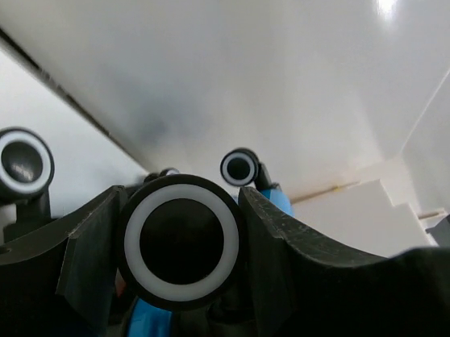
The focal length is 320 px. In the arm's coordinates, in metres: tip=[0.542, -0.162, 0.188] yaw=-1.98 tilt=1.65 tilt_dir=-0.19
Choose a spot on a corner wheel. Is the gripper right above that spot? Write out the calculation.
Corner wheel: at (181, 239)
Where the gripper would land: left of the image
Offset right in the image ≈ -0.006 m (measured in the arm's xy plane; from this camera angle, the point appears right of the landing spot)
Offset up in the image ≈ -0.032 m
Image right, in the arm's axes = (cos(yaw), sin(yaw)) = (cos(-1.98), sin(-1.98)) = (-0.398, -0.917)
Image up, in the arm's axes = (-sin(yaw), cos(yaw)) = (0.917, -0.398)
Move = offset right × image right + offset up × image up = -0.006 × (-0.398, -0.917) + (-0.032) × (0.917, -0.398) = (-0.027, 0.018) m
New position = tip + move = (0.542, -0.162) + (-0.027, 0.018) = (0.515, -0.144) m
Length of the move = √((-0.027)² + 0.018²) = 0.032 m
Lined up (within 0.02 m)? 0.032 ≥ 0.02, so no
